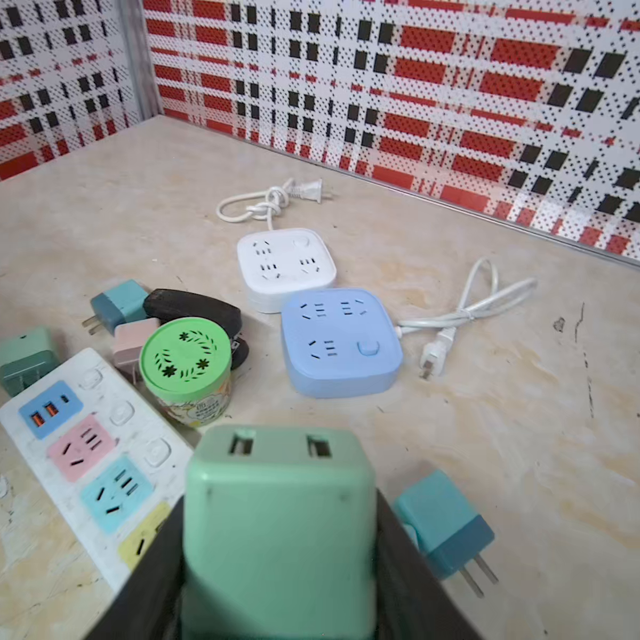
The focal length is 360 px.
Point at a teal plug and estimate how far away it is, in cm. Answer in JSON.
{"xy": [117, 305], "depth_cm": 33.6}
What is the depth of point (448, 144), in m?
0.526
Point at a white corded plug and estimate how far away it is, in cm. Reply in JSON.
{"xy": [270, 207], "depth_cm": 45.9}
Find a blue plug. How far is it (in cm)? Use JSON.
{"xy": [451, 532], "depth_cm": 21.3}
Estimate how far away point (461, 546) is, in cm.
20.9
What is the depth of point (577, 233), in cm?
49.1
